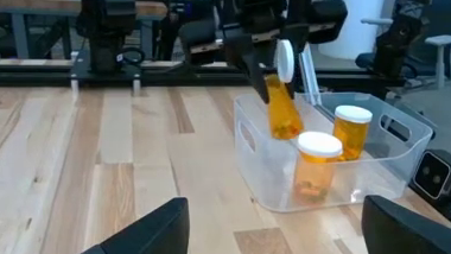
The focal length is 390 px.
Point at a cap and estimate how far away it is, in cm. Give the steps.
Pixel: (285, 54)
Endpoints: (284, 40), (284, 82)
Size in pixels = 82 - 40 = 42 px
Actual size ~ 4.5 cm
Distance from the camera = focal length * actual size / size in pixels = 390 * 4.5 / 42 = 41.8 cm
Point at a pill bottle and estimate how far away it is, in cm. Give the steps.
Pixel: (319, 147)
Endpoints: (314, 204), (320, 131)
Size in pixels = sqrt((320 - 314)**2 + (204 - 131)**2) = 73 px
Actual size ~ 7.6 cm
Distance from the camera = focal length * actual size / size in pixels = 390 * 7.6 / 73 = 40.6 cm
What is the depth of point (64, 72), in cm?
71.3
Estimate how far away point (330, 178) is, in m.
0.39
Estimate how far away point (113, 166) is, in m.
0.46
